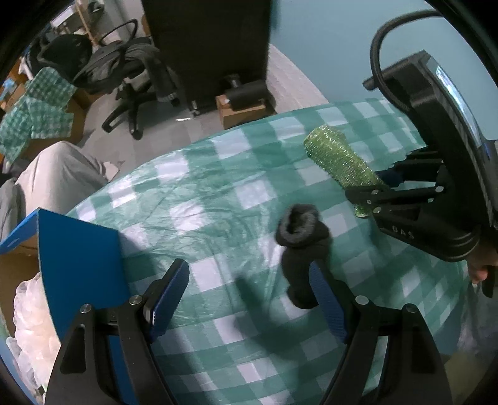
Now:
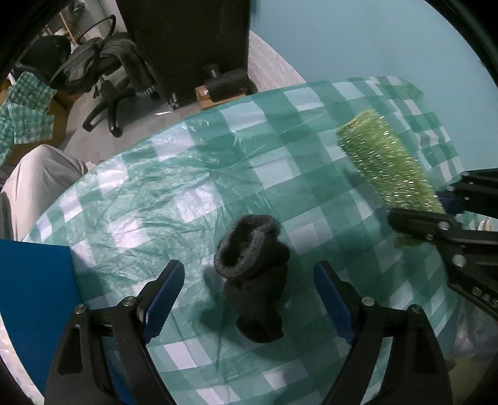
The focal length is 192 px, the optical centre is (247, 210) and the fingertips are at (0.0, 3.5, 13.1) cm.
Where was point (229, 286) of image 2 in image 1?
[288, 253]
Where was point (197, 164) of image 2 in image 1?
[253, 163]
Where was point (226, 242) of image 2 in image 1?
[287, 220]
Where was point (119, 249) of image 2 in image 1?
[178, 231]
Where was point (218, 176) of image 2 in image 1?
[271, 174]
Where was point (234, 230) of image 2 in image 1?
[290, 213]
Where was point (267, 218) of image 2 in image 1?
[312, 207]
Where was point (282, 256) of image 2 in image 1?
[324, 234]
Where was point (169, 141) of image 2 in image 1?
[228, 143]
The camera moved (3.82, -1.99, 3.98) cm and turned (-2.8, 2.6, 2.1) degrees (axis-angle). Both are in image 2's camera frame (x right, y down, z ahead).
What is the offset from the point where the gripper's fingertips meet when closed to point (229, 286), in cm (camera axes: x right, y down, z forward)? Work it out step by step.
Match in image 1: (288, 253)
Lens distortion: small
Without the rotation = (288, 253) rotated by (2.8, -2.6, -2.1) degrees = (280, 242)
Shift in x = 280 - 229 = 51 px
Pixels from centre = 280 - 247 = 33 px
Depth = (focal length · move right - pixels from centre · move ahead) / shift = (192 · 3.82 - 33 · 3.98) / 51 = (733.44 - 131.34) / 51 = 602.1 / 51 = 11.8 cm
Right of the camera ≈ -1.2 cm
Down from the camera ≈ 5.0 cm
From the fingertips = (right, down, depth) - fingertips = (-1.2, 5.0, 11.8) - (0.0, 3.5, 13.1) = (-1.2, 1.5, -1.3) cm
Would the fingertips close on that exact spot? maybe
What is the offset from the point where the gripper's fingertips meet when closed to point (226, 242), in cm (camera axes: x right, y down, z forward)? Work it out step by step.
Match in image 1: (287, 220)
Lens distortion: small
Without the rotation = (287, 220) rotated by (2.8, -2.6, -2.1) degrees = (278, 209)
Shift in x = 278 - 226 = 52 px
Pixels from centre = 278 - 247 = 31 px
Depth = (focal length · move right - pixels from centre · move ahead) / shift = (192 · 3.82 - 31 · 3.98) / 52 = (733.44 - 123.38) / 52 = 610.06 / 52 = 11.7 cm
Right of the camera = (x - centre x) · depth / focal length = (226 - 247) · 11.7 / 192 = -1.3 cm
Down from the camera = (y - centre y) · depth / focal length = (242 - 210) · 11.7 / 192 = 1.9 cm
From the fingertips = (right, down, depth) - fingertips = (-1.3, 1.9, 11.7) - (0.0, 3.5, 13.1) = (-1.3, -1.6, -1.4) cm
Would the fingertips close on that exact spot? maybe
